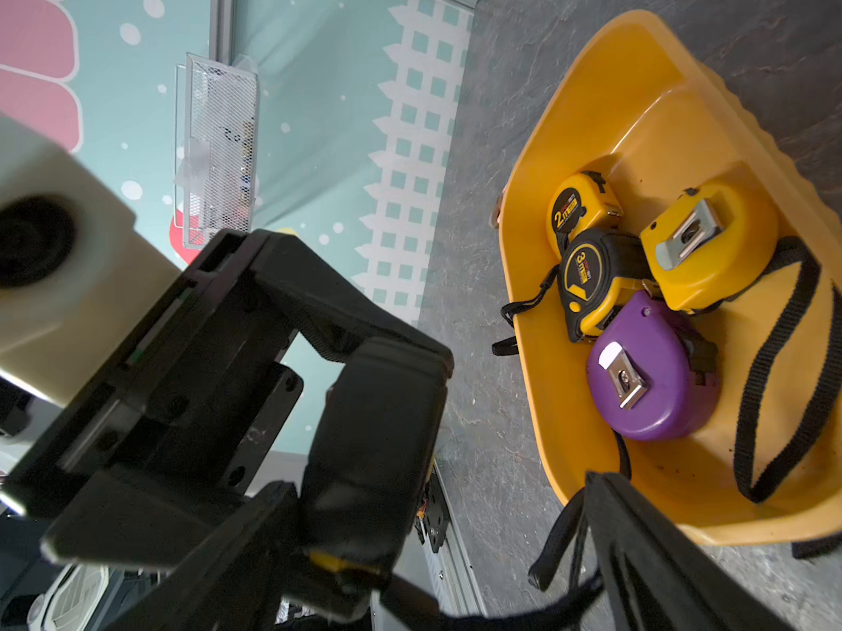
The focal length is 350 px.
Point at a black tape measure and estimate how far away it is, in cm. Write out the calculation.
Location: (603, 266)
Edge pixels: (584, 230), (613, 315)
Size in the image = √((613 − 584)² + (315 − 230)²) = 90 px
Real size ≈ 5.9 cm
Depth = focal length × real size ÷ size in the image = 350 × 5.9 ÷ 90 = 22.9 cm
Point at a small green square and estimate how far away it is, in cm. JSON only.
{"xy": [445, 49], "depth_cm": 69.9}
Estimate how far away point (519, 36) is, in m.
0.46
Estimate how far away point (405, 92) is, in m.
0.70
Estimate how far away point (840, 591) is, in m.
0.14
